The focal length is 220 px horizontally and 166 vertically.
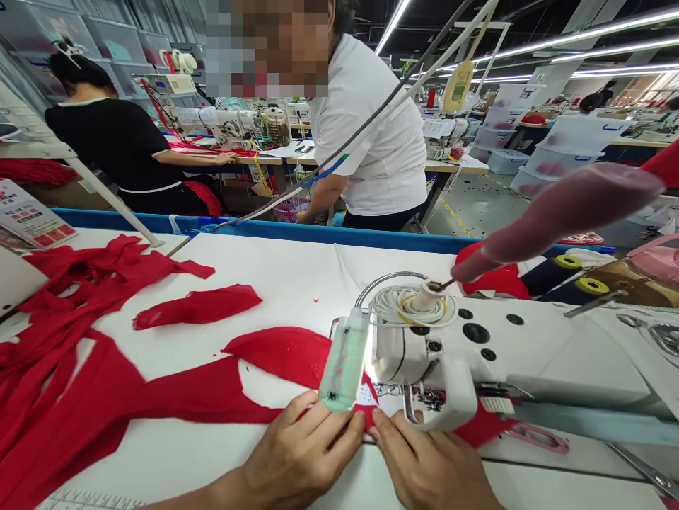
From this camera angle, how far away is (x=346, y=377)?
158mm

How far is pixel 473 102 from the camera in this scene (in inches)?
47.17

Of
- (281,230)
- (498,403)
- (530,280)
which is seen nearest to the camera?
(498,403)

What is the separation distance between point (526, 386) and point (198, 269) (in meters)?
0.519

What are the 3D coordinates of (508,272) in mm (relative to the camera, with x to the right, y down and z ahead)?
(307, 42, 406)

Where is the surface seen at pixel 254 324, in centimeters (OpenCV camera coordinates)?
(-13.7, 15.0, 36.3)

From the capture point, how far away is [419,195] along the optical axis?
0.709 meters

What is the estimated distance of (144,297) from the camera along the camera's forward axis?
1.318 feet

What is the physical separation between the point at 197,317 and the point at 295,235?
412 mm

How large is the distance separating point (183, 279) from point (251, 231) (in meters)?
0.275

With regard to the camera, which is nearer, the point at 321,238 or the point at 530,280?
the point at 530,280

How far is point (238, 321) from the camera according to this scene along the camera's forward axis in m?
0.363

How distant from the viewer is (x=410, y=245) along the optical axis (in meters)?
0.654

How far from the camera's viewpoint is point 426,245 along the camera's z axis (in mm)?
644

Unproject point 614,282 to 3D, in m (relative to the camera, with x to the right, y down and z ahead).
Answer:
(0.532, 0.071, 0.434)

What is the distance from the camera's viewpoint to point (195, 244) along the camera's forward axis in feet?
1.788

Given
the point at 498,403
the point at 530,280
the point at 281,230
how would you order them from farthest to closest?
the point at 281,230 → the point at 530,280 → the point at 498,403

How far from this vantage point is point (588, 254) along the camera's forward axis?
521mm

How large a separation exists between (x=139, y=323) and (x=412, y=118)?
768 millimetres

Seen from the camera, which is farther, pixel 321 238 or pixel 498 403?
pixel 321 238

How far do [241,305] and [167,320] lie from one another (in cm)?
10.4

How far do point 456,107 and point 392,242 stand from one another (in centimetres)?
126.7
